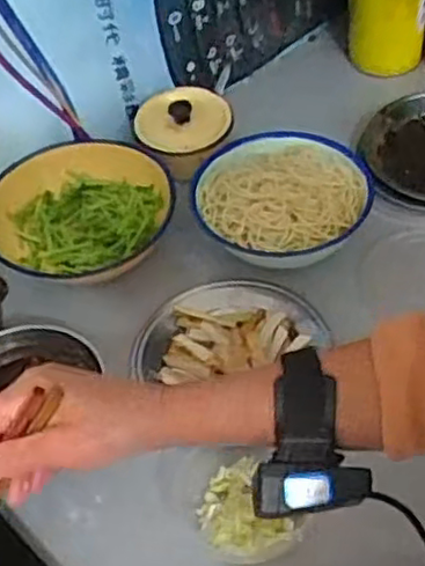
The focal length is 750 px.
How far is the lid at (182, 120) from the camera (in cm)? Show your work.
Endpoints: (132, 122), (233, 121)
Physical size ≈ 11.3 cm
Size in the image = sqrt((233 - 132)^2 + (122 - 121)^2) = 101 px
Depth = focal length * physical size / size in the image = 750 * 11.3 / 101 = 83.9 cm
